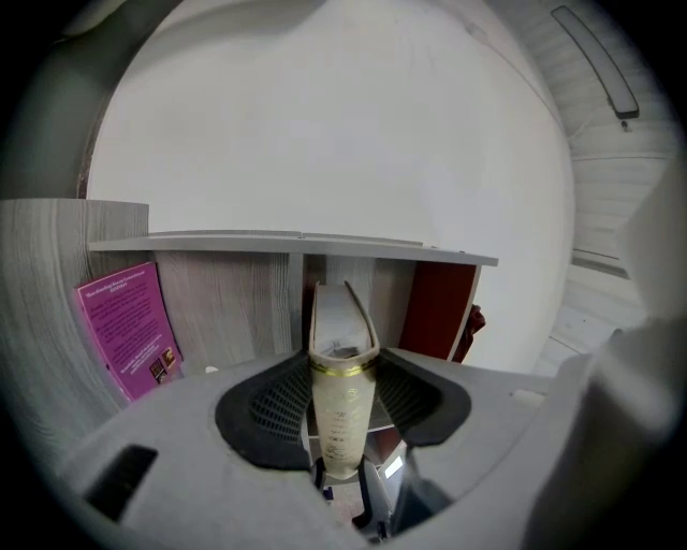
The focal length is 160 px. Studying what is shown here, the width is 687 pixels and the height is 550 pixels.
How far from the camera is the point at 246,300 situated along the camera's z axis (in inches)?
10.04

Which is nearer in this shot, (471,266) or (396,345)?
(471,266)

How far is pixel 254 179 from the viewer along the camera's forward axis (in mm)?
216

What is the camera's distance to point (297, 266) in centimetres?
13.1

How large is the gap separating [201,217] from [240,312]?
17.9 cm

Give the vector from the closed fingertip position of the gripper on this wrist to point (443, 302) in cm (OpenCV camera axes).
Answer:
(14.1, -0.9, 11.0)

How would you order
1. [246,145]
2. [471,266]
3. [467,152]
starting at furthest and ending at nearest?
1. [467,152]
2. [246,145]
3. [471,266]

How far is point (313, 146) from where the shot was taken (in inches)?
8.59

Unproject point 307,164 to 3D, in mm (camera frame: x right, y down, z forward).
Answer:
(-58, -170, 224)

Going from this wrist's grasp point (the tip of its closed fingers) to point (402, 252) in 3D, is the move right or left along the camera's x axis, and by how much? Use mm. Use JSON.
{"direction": "right", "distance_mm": 44}

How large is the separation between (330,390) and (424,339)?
0.720 ft

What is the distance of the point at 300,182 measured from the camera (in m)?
0.230

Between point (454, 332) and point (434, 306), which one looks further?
point (434, 306)

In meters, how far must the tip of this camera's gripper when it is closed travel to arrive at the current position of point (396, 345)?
0.271

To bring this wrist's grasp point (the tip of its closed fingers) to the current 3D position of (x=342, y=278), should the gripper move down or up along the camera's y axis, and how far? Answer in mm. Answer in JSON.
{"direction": "up", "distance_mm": 43}

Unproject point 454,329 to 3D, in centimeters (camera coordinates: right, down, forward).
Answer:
(15.2, 7.8, 19.3)

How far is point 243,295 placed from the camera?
25.2cm

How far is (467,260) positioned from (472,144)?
330mm

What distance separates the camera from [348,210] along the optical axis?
0.253 metres

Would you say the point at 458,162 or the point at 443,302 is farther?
the point at 458,162

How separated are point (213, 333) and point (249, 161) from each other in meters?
0.323

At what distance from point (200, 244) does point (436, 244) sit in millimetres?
358

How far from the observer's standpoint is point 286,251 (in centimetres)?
12.5

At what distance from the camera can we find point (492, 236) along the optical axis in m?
0.315

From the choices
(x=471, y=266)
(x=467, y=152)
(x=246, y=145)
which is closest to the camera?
(x=471, y=266)

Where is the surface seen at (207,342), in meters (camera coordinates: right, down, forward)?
(-0.284, 0.144, 0.262)

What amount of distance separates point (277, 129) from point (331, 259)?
0.775 feet
